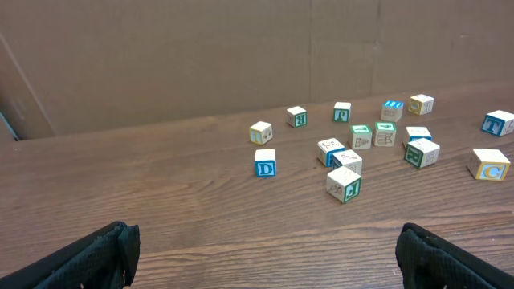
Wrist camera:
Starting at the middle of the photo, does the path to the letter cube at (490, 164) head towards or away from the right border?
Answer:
Towards
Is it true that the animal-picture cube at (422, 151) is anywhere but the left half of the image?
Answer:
Yes
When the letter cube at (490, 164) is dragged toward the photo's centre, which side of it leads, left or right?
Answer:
Left
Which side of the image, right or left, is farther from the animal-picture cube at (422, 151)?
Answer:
Left
